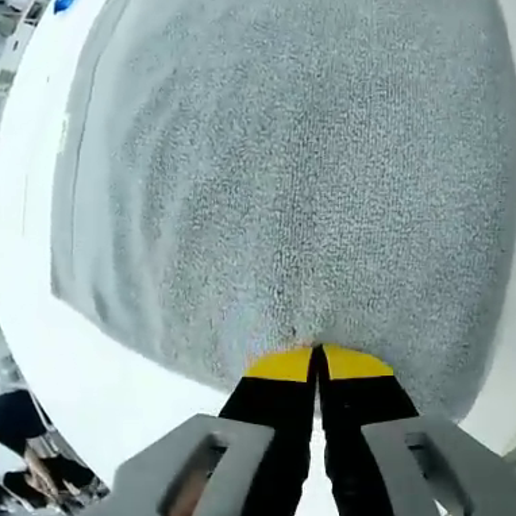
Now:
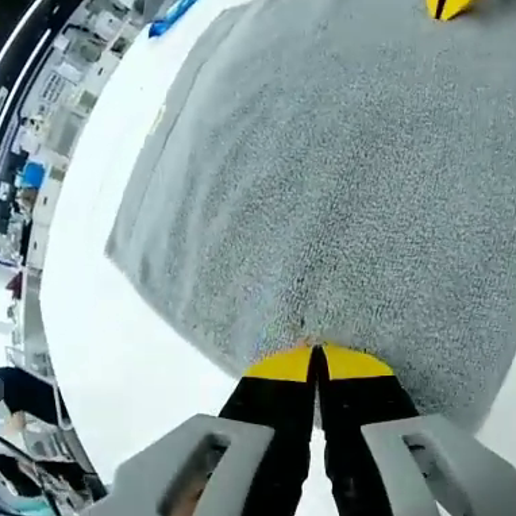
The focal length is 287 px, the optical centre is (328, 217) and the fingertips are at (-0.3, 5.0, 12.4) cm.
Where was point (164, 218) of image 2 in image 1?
[101, 247]
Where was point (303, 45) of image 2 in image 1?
[214, 13]
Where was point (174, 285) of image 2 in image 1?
[139, 318]
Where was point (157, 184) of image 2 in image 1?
[83, 208]
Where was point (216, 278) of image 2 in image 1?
[183, 304]
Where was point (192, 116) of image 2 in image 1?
[100, 122]
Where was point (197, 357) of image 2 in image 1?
[194, 386]
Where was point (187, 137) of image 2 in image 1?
[99, 150]
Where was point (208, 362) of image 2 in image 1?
[208, 389]
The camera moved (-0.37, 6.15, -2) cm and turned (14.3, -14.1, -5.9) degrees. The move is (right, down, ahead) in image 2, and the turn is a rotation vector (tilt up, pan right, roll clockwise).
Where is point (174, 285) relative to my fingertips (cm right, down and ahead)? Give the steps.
In image 1: (139, 318)
Lens distortion: too large to triangulate
Depth ≈ 18.0 cm
Right of the camera ≈ -11.0 cm
Down from the camera ≈ 4.9 cm
From the fingertips = (right, down, depth) - fingertips = (-11.0, 4.9, 18.0) - (-0.3, 5.0, 12.4) = (-10.7, -0.1, 5.6) cm
Between the fingers? no
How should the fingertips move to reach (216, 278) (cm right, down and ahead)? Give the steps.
In image 1: (183, 304)
Lens distortion: too large to triangulate
Depth ≈ 16.0 cm
Right of the camera ≈ -6.7 cm
Down from the camera ≈ 3.7 cm
From the fingertips = (right, down, depth) - fingertips = (-6.7, 3.7, 16.0) - (-0.3, 5.0, 12.4) = (-6.4, -1.3, 3.6) cm
Between the fingers? no
